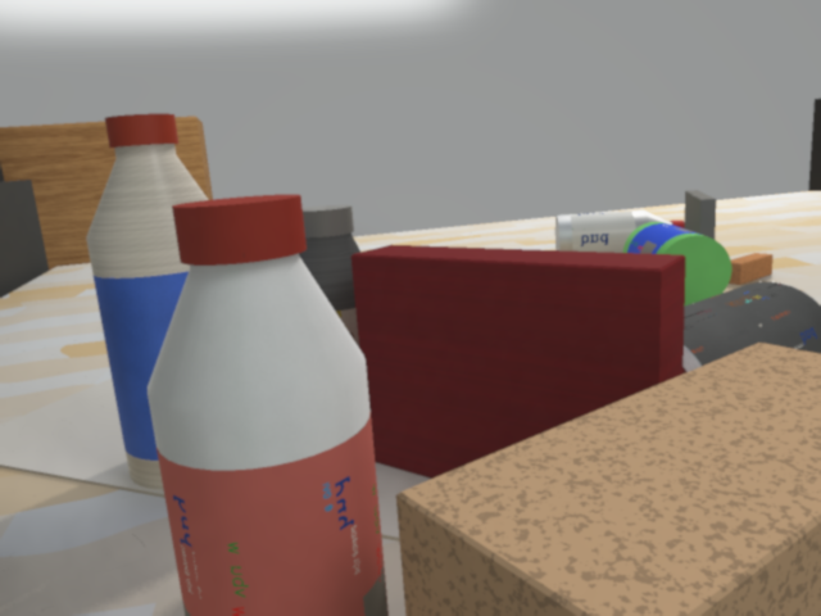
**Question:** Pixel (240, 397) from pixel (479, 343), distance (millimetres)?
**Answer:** ~144 millimetres

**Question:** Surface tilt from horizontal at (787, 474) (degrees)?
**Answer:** ~0°

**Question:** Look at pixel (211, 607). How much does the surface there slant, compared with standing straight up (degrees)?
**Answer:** ~0°

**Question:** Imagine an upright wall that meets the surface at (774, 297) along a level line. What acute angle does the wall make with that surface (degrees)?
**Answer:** ~71°

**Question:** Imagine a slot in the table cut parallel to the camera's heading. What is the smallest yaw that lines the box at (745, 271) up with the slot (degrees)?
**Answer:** ~55°

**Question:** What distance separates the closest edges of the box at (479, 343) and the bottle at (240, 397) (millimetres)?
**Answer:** ~92 millimetres

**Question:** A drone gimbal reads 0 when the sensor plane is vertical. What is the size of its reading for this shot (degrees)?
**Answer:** ~13°

